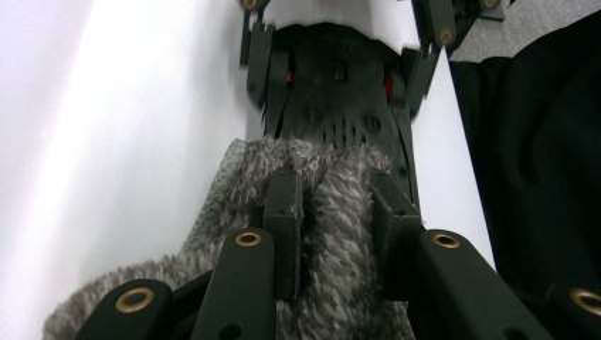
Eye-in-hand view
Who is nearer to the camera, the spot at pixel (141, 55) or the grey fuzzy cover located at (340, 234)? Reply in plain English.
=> Of the spot at pixel (141, 55) and the grey fuzzy cover located at (340, 234), the camera is closer to the grey fuzzy cover located at (340, 234).
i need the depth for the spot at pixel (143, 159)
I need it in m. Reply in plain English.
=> The range from the camera to the spot at pixel (143, 159) is 0.150m.
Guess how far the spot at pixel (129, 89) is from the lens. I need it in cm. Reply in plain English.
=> The estimated depth of the spot at pixel (129, 89) from the camera is 16.0cm.
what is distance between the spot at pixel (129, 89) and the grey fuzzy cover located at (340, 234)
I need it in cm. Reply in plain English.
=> A string stretched from the spot at pixel (129, 89) to the grey fuzzy cover located at (340, 234) would measure 14.2cm.
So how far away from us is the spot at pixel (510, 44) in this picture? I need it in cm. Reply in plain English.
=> The distance between the lens and the spot at pixel (510, 44) is 113.3cm.
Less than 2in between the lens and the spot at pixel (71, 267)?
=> Nope
